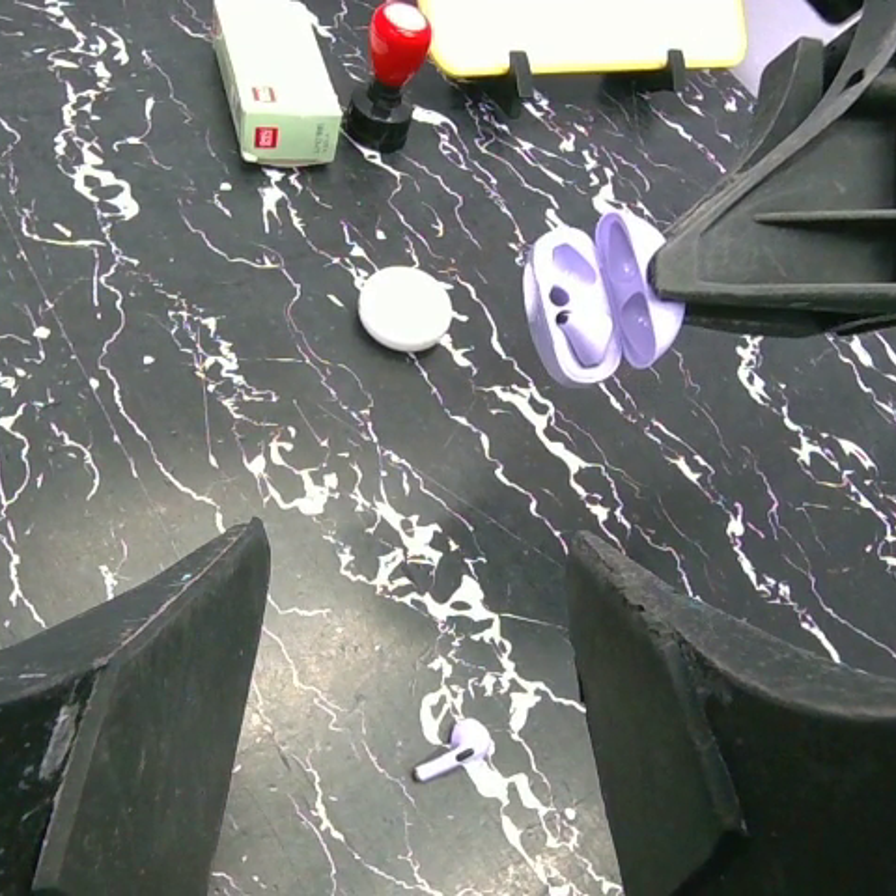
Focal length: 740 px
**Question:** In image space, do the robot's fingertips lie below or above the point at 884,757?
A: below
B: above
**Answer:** B

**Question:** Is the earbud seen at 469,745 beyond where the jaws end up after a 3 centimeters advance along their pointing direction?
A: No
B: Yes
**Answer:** A

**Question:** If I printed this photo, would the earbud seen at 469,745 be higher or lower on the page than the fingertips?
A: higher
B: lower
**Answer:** B

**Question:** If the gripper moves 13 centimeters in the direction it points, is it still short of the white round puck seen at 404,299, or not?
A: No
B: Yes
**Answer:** B

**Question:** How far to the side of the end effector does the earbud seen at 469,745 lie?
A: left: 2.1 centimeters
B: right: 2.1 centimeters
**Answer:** B

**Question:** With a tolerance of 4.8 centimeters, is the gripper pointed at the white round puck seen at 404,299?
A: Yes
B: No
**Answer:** B

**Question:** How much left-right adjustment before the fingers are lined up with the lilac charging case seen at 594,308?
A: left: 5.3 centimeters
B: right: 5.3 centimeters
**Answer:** B

